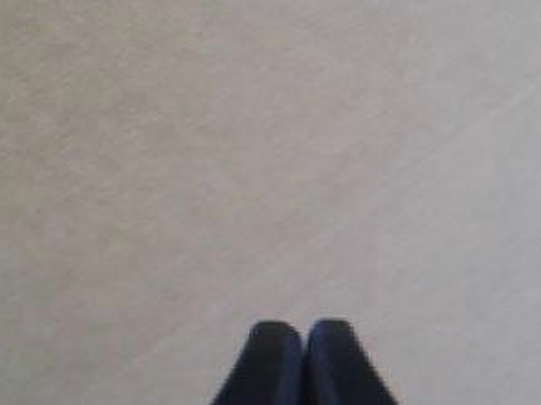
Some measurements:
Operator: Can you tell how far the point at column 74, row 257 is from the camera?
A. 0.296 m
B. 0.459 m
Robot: A
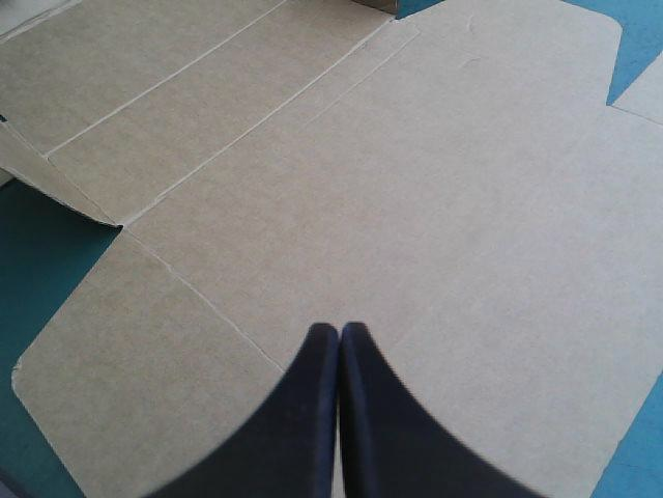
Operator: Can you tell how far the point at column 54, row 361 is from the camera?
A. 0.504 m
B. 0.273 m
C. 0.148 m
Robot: B
